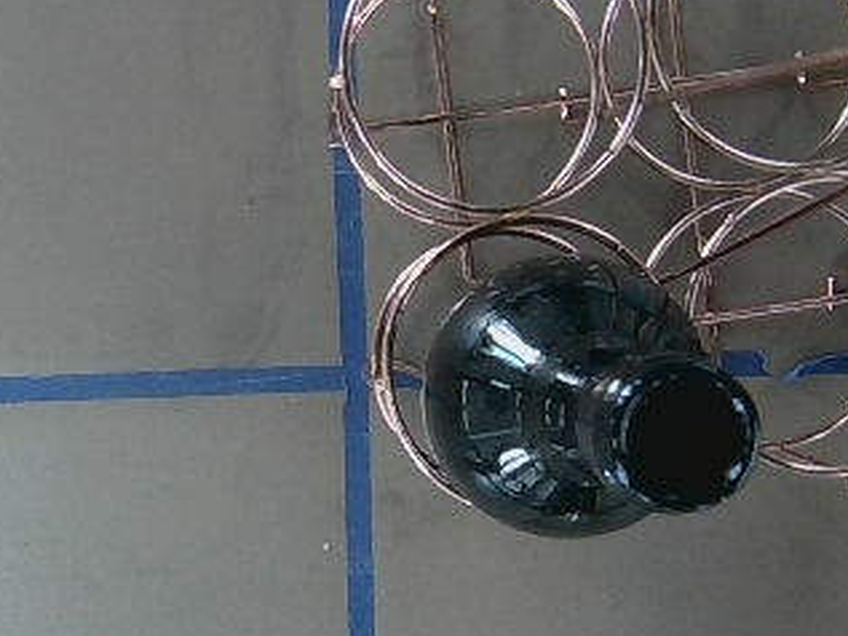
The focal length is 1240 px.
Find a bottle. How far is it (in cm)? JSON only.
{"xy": [579, 410], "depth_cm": 24.3}
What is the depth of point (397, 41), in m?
0.459
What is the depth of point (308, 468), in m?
0.469
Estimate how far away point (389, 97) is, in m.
0.460
